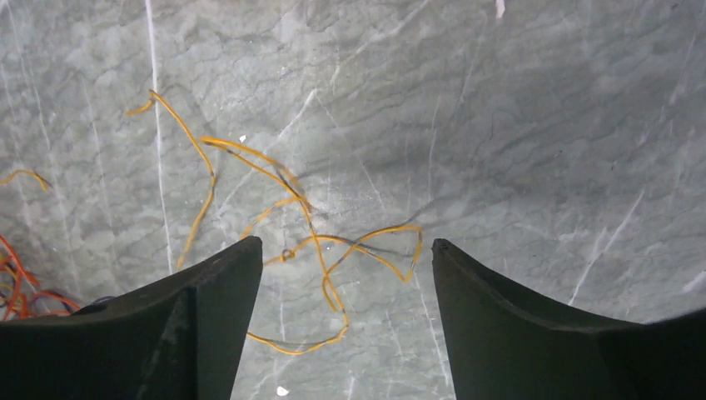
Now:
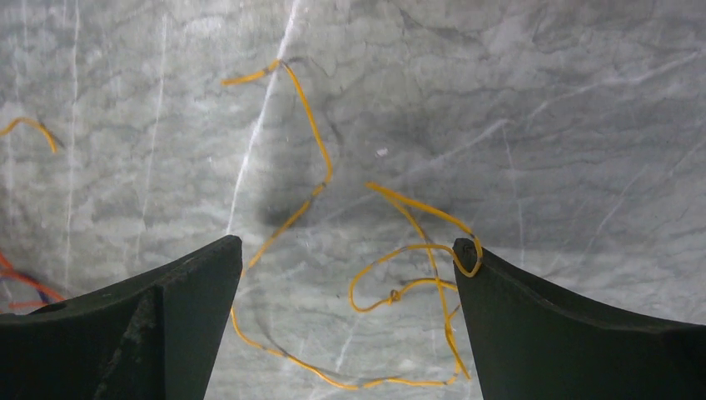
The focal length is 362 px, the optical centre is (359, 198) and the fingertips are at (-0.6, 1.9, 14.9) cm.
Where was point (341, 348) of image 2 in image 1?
[279, 317]
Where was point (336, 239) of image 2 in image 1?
[238, 217]
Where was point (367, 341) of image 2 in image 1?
[296, 306]
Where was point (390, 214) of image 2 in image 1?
[268, 187]
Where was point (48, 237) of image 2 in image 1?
[59, 258]
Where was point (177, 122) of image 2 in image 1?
[111, 150]
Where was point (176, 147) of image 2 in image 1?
[115, 169]
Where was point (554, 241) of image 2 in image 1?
[399, 181]
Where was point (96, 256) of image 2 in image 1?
[91, 267]
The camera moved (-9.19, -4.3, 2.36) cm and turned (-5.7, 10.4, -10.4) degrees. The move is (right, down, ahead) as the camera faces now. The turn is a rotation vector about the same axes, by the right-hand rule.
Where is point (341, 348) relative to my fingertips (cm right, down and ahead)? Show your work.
Same point in image 1: (279, 317)
Lens distortion: small
With the camera's turn undone = (279, 317) rotated by (5.7, -10.4, 10.4) degrees = (192, 262)
Shift in x = 192 - 341 = -149 px
Pixels from centre = 192 - 359 = -167 px
Depth = (focal length * move right - pixels from centre * move ahead) / shift = (362 * (-9.19) - (-167) * 2.36) / (-149) = (-3326.78 - (-394.12)) / (-149) = -2932.66 / (-149) = 19.7 cm
Right of the camera = (x - centre x) * depth / focal length = (341 - 359) * 19.7 / 362 = -1.0 cm
Down from the camera = (y - centre y) * depth / focal length = (348 - 198) * 19.7 / 362 = 8.2 cm
Offset = (right, down, depth) - fingertips = (-1.0, 8.2, 19.7) - (-0.6, 1.9, 14.9) = (-0.4, 6.3, 4.8) cm
Between the fingers? no
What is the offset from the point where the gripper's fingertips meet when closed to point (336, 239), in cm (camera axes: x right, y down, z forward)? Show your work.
Same point in image 1: (238, 217)
Lens distortion: small
With the camera's turn undone = (238, 217) rotated by (5.7, -10.4, 10.4) degrees = (161, 151)
Shift in x = 161 - 336 = -175 px
Pixels from centre = 161 - 359 = -198 px
Depth = (focal length * move right - pixels from centre * move ahead) / shift = (362 * (-9.19) - (-198) * 2.36) / (-175) = (-3326.78 - (-467.28)) / (-175) = -2859.5 / (-175) = 16.3 cm
Right of the camera = (x - centre x) * depth / focal length = (336 - 359) * 16.3 / 362 = -1.0 cm
Down from the camera = (y - centre y) * depth / focal length = (239 - 198) * 16.3 / 362 = 1.8 cm
Offset = (right, down, depth) - fingertips = (-1.0, 1.8, 16.3) - (-0.6, 1.9, 14.9) = (-0.4, -0.1, 1.4) cm
Between the fingers? maybe
